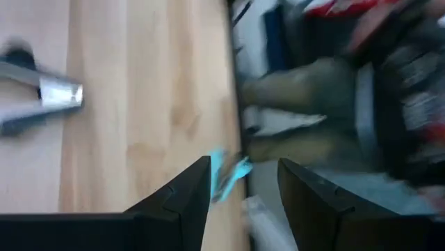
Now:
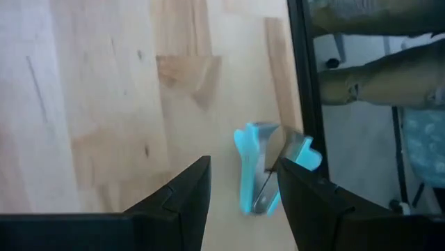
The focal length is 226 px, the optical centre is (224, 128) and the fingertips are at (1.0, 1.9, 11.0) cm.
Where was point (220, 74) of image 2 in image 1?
[199, 124]
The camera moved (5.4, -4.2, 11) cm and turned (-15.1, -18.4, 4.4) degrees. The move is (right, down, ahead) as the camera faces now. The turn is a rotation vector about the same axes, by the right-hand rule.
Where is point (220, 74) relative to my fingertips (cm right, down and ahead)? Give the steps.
Same point in image 1: (199, 124)
Lens distortion: small
Corrected for the turn = (199, 124) rotated by (15.1, 18.4, -4.4) degrees = (271, 61)
Shift in x = 271 - 220 = 51 px
Pixels from centre = 271 - 224 = 47 px
Depth = (focal length * move right - pixels from centre * move ahead) / shift = (226 * 5.4 - 47 * 11) / 51 = (1220.4 - 517) / 51 = 703.4 / 51 = 13.8 cm
Right of the camera = (x - centre x) * depth / focal length = (220 - 224) * 13.8 / 226 = -0.2 cm
Down from the camera = (y - centre y) * depth / focal length = (74 - 128) * 13.8 / 226 = -3.3 cm
From the fingertips = (right, down, depth) - fingertips = (-0.2, -3.3, 13.8) - (1.0, 1.9, 11.0) = (-1.2, -5.2, 2.8) cm
Between the fingers? no
